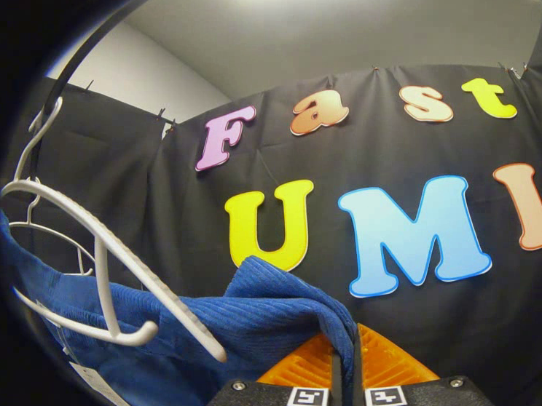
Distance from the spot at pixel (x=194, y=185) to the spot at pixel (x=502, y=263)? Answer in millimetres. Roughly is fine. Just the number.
1089
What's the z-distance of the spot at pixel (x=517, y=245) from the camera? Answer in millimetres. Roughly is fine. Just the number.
316
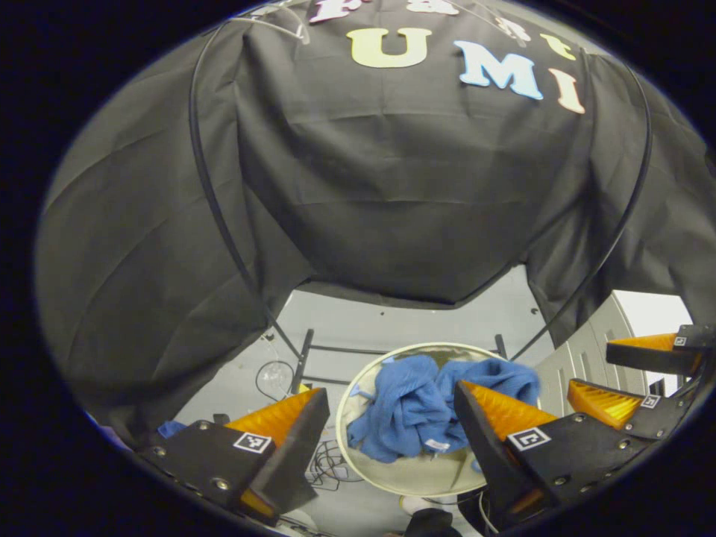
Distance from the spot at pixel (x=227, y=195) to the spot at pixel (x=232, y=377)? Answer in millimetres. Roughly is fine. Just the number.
807
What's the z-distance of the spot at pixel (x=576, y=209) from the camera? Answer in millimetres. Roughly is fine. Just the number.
758
